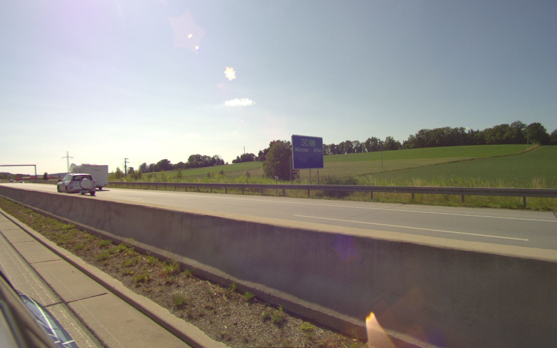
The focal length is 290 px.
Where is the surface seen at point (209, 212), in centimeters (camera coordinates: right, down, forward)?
(-247, 145, 1096)

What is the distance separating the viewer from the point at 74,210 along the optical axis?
8779 millimetres

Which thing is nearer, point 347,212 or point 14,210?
point 347,212

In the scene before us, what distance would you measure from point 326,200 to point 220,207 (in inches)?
244

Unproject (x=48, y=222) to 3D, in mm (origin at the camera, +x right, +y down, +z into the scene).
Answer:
(-7159, 1539, 9187)

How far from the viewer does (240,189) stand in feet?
80.6

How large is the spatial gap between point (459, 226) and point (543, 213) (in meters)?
4.80

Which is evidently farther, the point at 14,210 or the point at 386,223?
the point at 14,210

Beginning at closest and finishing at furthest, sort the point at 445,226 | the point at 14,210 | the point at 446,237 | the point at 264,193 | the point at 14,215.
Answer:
the point at 446,237 → the point at 445,226 → the point at 14,215 → the point at 14,210 → the point at 264,193

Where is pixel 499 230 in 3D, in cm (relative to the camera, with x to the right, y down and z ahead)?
(524, 129, 671)

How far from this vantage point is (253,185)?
20664 mm

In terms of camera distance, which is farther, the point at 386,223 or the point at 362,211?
the point at 362,211

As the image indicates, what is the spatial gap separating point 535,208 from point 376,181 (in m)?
10.3

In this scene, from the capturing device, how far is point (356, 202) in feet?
46.7

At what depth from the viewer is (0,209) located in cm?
1442

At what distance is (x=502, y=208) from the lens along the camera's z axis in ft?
36.7

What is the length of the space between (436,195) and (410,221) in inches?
300

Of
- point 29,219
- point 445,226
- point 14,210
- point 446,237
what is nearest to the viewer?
point 446,237

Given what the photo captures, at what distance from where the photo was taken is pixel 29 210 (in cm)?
1224

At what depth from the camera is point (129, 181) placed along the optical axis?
4102cm

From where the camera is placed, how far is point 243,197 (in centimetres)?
1897

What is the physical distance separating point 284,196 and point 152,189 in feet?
62.2

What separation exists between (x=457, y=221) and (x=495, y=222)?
87 centimetres
